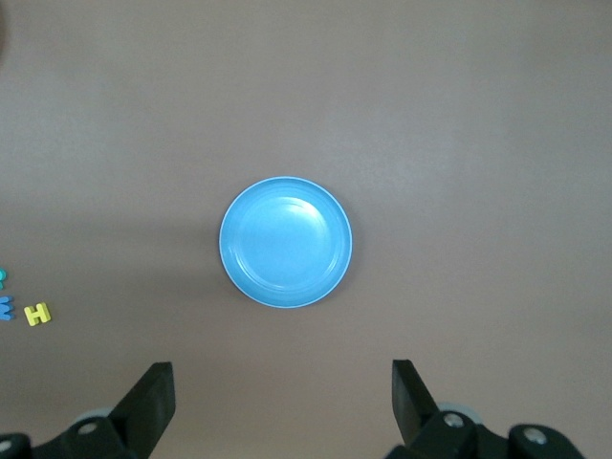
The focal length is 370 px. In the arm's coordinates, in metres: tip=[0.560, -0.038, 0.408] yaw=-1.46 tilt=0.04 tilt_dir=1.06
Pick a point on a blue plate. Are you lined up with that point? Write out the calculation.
Blue plate: pixel (285, 238)
Spot straight below the gripper: (307, 245)
Offset right in the picture ~ -0.033 m
Offset up in the picture ~ 0.011 m
Picture right, in the arm's axes = (cos(yaw), sin(yaw)) = (cos(-1.46), sin(-1.46)) = (0.111, -0.994)
Picture up, in the arm's axes = (-sin(yaw), cos(yaw)) = (0.994, 0.111)
Move = offset right * picture right + offset up * picture up = -0.033 * (0.111, -0.994) + 0.011 * (0.994, 0.111) = (0.007, 0.034) m
Goal = tip + move = (0.560, -0.038) + (0.007, 0.034) = (0.567, -0.004) m
Length of the move = sqrt(0.007**2 + 0.034**2) = 0.035 m
Lined up (within 0.02 m)? 0.035 >= 0.02, so no
